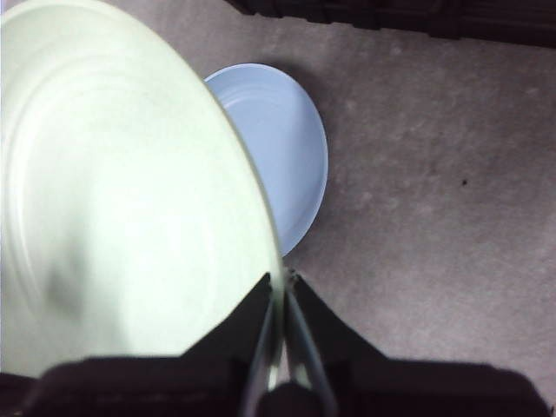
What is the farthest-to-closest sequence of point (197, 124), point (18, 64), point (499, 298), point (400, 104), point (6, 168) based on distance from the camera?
point (400, 104)
point (499, 298)
point (6, 168)
point (18, 64)
point (197, 124)

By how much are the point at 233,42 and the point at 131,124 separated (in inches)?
11.66

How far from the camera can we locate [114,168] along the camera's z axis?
16.7cm

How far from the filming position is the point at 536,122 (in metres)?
0.278

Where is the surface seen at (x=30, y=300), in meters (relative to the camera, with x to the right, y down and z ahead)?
(-0.127, 0.047, 0.197)

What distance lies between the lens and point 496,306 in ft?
0.940

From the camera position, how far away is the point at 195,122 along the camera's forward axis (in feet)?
0.465

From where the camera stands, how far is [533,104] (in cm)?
27.9

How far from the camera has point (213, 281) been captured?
0.514ft

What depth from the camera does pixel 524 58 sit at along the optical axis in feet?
0.928

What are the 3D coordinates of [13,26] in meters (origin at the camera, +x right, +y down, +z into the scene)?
(-0.107, -0.071, 0.154)

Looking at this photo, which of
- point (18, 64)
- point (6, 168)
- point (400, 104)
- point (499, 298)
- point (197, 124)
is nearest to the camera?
point (197, 124)

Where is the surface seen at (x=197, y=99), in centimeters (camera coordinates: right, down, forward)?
(-3.0, -3.8, 13.7)

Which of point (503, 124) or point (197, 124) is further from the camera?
point (503, 124)

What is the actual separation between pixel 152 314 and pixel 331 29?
0.299 metres

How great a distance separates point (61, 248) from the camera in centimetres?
19.0

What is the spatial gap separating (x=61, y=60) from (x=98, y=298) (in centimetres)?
10.6

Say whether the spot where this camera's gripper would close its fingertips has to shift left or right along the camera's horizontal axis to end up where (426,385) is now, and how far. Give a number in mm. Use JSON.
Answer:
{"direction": "right", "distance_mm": 20}

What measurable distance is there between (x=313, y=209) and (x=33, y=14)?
240 mm

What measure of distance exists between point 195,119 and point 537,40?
0.260 meters

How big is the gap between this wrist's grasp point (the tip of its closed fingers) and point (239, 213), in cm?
3.1

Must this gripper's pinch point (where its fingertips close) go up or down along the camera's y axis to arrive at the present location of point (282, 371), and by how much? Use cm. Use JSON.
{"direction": "down", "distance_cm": 5.7}

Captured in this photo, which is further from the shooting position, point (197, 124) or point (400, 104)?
point (400, 104)

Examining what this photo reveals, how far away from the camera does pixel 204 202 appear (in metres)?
0.151

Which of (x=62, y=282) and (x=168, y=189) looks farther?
(x=62, y=282)

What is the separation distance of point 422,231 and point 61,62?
26.5cm

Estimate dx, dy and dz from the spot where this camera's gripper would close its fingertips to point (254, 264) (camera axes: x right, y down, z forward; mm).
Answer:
(-11, -5, 11)
